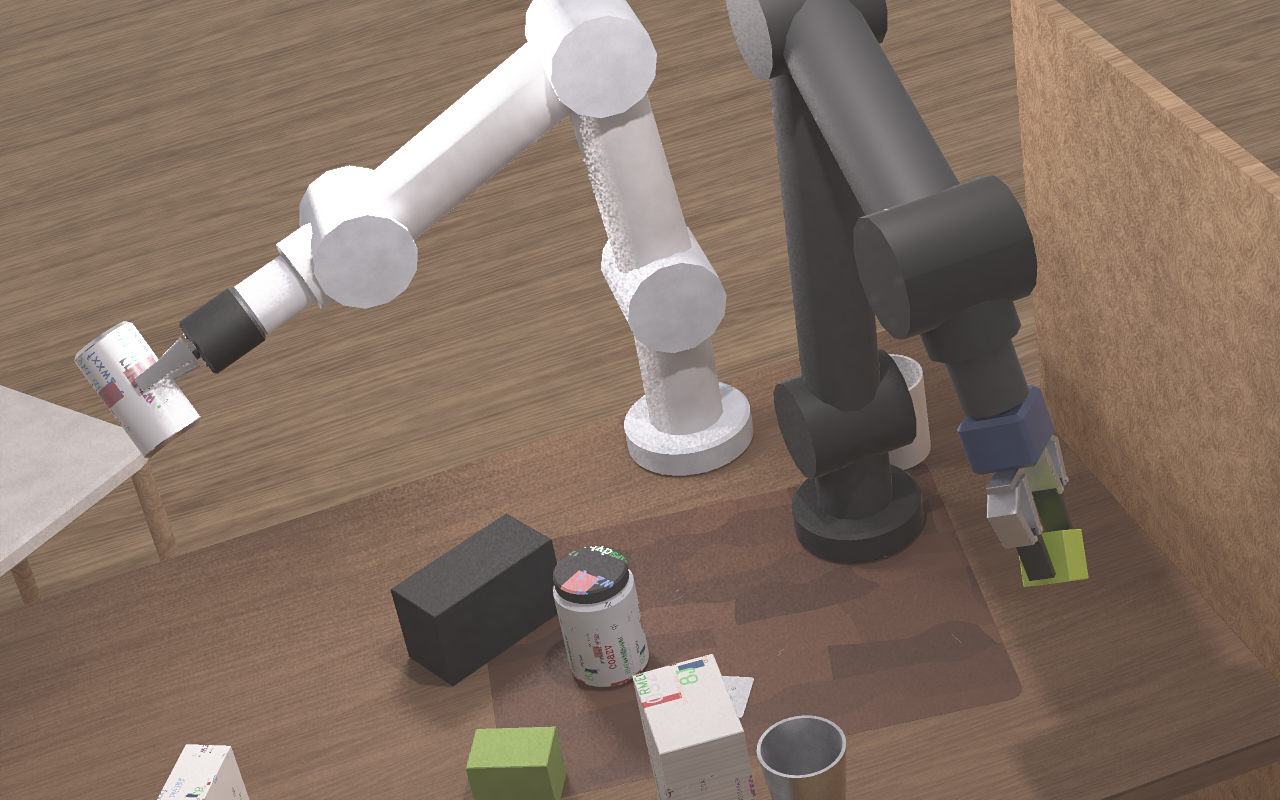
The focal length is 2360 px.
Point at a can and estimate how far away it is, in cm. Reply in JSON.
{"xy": [132, 406], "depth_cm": 225.0}
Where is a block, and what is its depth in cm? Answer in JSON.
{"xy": [516, 764], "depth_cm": 202.8}
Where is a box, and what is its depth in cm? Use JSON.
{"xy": [477, 599], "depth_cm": 219.5}
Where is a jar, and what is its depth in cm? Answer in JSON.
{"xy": [600, 616], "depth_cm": 212.3}
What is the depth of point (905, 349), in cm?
255.8
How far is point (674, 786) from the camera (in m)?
1.864
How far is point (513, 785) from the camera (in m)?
2.040
